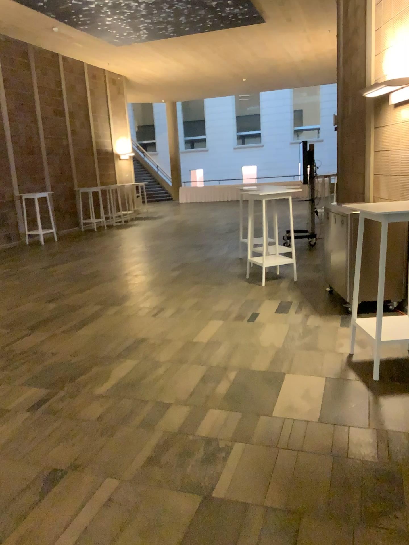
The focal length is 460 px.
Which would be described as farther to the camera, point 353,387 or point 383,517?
point 353,387

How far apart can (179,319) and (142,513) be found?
2.66 meters

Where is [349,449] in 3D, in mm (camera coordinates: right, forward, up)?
(779, 2438, -977)

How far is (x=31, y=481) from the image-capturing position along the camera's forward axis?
7.60 ft

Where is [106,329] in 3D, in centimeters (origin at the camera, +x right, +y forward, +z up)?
(-95, 445, -62)

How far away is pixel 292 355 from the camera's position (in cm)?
365

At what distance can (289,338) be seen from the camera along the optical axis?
13.1 feet

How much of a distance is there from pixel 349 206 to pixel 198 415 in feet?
5.94

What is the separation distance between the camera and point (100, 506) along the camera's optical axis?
2119 millimetres

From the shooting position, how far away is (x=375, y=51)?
4.69 meters

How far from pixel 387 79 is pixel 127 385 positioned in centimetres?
388

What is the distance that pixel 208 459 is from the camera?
2408 millimetres

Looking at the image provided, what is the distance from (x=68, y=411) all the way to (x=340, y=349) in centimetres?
215

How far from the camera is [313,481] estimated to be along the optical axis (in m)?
2.21

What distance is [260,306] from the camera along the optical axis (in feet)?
16.1

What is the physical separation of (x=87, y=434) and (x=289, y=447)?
1.18 meters

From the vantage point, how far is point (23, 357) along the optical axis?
12.8 ft

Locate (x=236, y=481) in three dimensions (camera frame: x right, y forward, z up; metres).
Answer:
(0.16, 2.24, -1.05)

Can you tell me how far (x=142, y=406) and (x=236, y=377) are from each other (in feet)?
2.40
